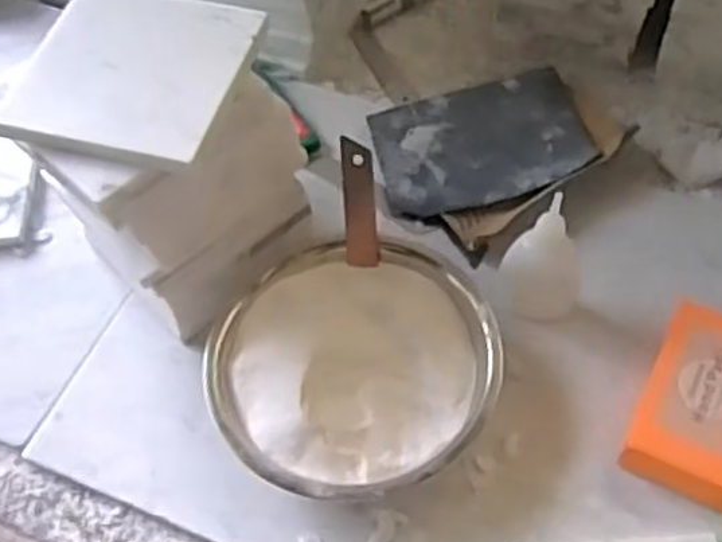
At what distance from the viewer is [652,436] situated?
43.0 centimetres

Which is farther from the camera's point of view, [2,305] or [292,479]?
[2,305]

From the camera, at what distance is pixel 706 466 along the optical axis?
42.0 centimetres

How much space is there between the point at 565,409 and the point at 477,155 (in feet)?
0.602

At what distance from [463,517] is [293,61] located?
0.338m

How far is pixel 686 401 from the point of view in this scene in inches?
17.25

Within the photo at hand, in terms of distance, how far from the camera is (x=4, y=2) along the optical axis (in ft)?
2.263

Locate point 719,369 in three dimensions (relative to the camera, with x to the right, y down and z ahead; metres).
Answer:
(0.187, 0.051, 0.445)

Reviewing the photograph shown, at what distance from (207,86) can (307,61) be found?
0.216 meters

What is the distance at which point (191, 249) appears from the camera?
456 millimetres

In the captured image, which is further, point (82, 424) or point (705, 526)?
point (82, 424)

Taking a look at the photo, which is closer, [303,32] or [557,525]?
[557,525]

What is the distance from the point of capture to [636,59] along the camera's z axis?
619 mm

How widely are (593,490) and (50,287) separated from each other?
338 mm

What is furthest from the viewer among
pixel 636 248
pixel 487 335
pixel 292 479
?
pixel 636 248

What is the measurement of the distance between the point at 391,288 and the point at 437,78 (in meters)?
0.213

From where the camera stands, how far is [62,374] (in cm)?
50.6

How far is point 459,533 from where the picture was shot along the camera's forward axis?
441 millimetres

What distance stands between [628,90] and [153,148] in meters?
0.370

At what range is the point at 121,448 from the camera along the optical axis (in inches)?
18.87

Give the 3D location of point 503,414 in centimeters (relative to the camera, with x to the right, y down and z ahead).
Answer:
(7.8, 7.8, 47.2)

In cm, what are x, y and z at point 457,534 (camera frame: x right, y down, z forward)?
(4.9, 13.4, 44.1)

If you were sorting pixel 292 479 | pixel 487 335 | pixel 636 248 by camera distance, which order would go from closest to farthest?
pixel 292 479 → pixel 487 335 → pixel 636 248
